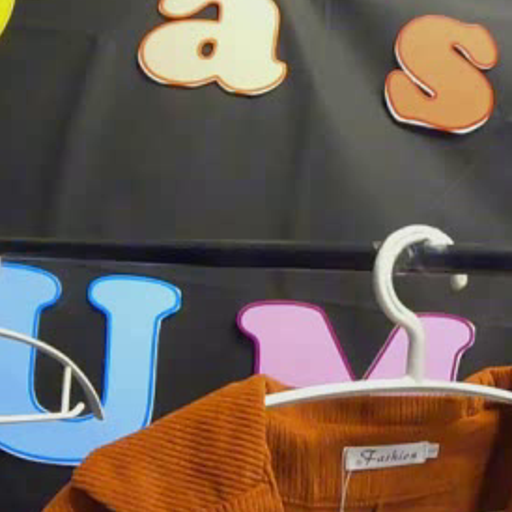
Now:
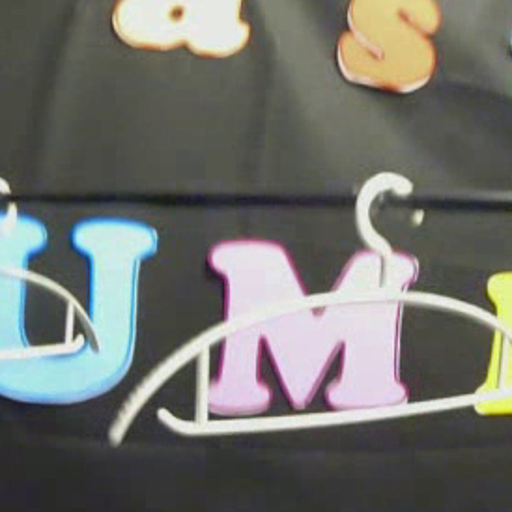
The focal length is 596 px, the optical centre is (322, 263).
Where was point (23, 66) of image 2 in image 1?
[43, 104]
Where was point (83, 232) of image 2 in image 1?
[100, 287]
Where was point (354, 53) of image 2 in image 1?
[403, 91]
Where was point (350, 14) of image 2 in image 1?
[398, 48]
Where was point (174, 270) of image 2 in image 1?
[199, 331]
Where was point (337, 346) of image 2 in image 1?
hidden
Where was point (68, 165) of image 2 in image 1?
[87, 212]
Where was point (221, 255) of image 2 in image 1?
[252, 316]
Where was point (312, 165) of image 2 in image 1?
[357, 215]
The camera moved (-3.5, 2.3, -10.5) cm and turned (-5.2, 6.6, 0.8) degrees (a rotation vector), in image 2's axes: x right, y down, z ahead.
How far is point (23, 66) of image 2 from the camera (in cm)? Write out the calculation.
Match in image 1: (43, 104)
Lens distortion: too large to triangulate
Estimated depth ≈ 83.2 cm
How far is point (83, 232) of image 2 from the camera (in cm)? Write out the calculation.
Match in image 1: (100, 287)
Lens distortion: too large to triangulate
Estimated depth ≈ 84.1 cm
